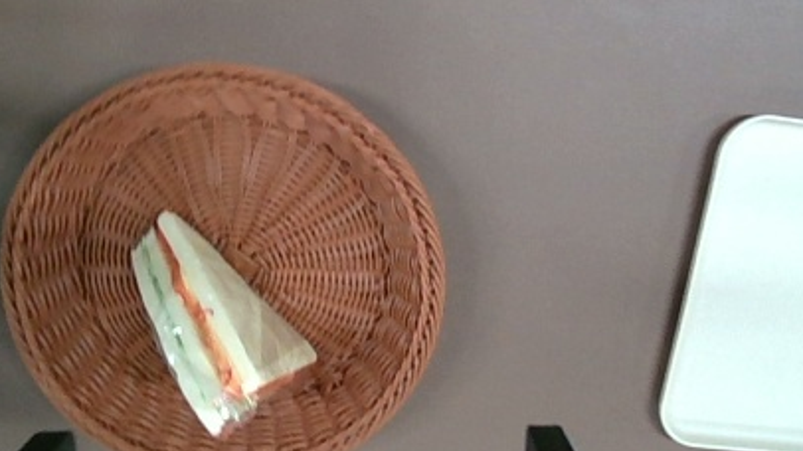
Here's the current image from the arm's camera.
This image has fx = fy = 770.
**Question:** Which way should the wrist camera pan, right or left, to push the sandwich out of the image soonest?
**Answer:** right

**Question:** Lit by the same flash from equal distance, which of the basket at (327, 234) or the sandwich would block more of the light?
**Answer:** the basket

**Question:** If someone assumed the basket at (327, 234) was exactly as large as the sandwich, would they overestimate or underestimate the size of the basket at (327, 234)?
**Answer:** underestimate

